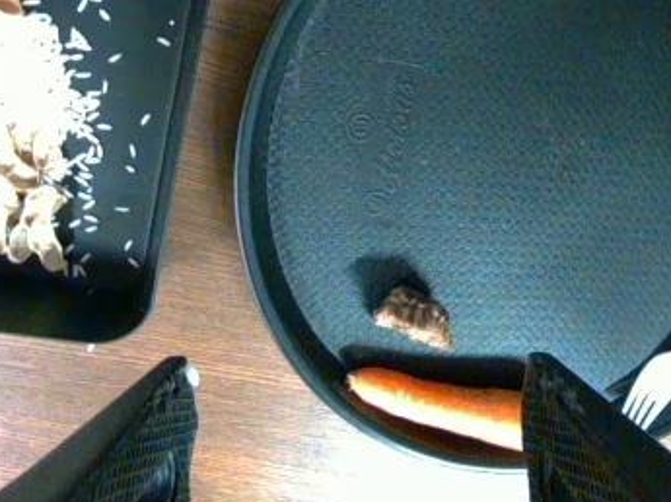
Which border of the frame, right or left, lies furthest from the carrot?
Left.
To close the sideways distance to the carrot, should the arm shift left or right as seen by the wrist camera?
Right.
